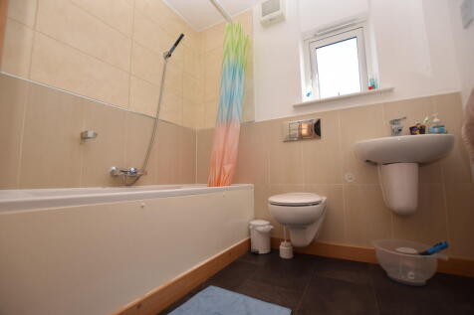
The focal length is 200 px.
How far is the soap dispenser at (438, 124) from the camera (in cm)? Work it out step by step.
Endpoints: (436, 113), (436, 133)
Actual size ≈ 12.2 cm
Size in pixels = 133 − 113 = 20 px
Distance from the camera = focal length × actual size ÷ size in pixels = 200 × 12.2 ÷ 20 = 122.0 cm
